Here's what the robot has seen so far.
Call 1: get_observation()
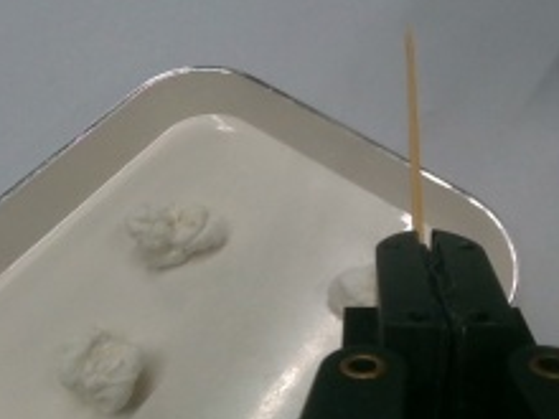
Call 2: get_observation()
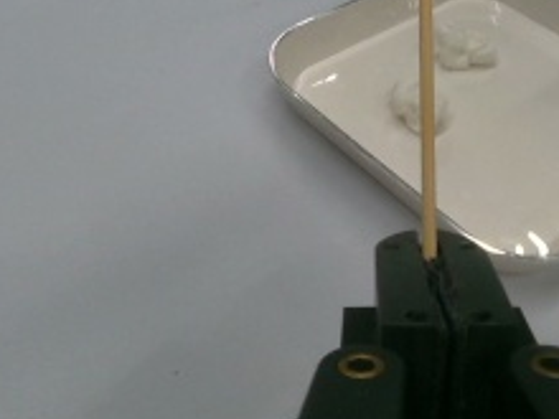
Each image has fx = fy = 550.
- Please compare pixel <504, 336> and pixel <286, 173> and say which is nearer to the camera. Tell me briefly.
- Of the two, pixel <504, 336> and pixel <286, 173>, the one nearest the camera is pixel <504, 336>.
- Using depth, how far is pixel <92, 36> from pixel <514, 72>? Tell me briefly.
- Pixel <92, 36> and pixel <514, 72> are 194mm apart.
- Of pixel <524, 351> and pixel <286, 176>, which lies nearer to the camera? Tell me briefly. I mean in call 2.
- Between pixel <524, 351> and pixel <286, 176>, the one that comes first in depth is pixel <524, 351>.
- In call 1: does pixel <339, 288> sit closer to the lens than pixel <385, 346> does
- nope
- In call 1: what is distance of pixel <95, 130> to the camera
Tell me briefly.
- The distance between the lens and pixel <95, 130> is 202mm.
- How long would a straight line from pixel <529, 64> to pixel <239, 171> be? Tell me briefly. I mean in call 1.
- A straight line from pixel <529, 64> to pixel <239, 171> would be 137mm long.
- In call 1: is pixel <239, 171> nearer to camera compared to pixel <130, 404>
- nope
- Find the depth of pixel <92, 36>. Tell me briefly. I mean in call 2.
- The depth of pixel <92, 36> is 275mm.
